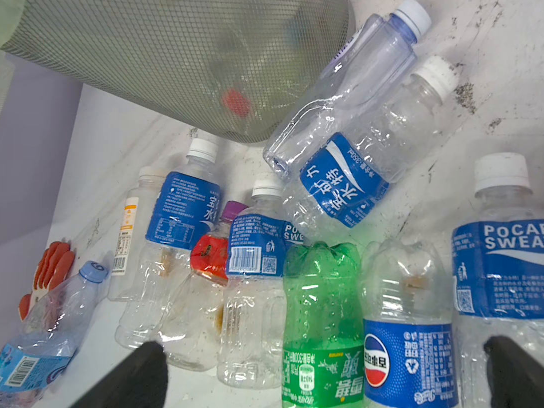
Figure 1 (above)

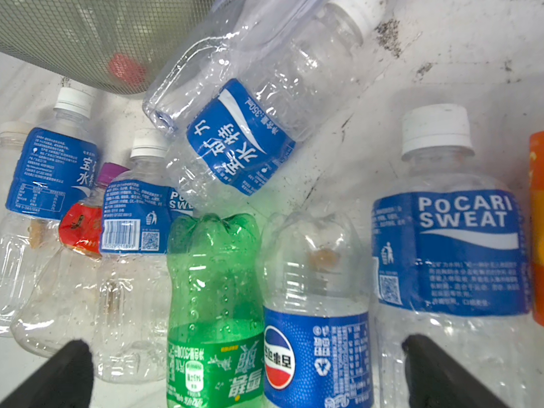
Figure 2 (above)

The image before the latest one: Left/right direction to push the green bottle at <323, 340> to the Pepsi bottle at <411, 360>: right.
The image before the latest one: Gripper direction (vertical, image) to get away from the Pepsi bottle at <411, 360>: up.
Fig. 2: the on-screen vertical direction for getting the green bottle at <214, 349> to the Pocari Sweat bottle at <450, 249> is up
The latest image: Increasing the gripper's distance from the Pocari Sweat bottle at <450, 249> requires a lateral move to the left.
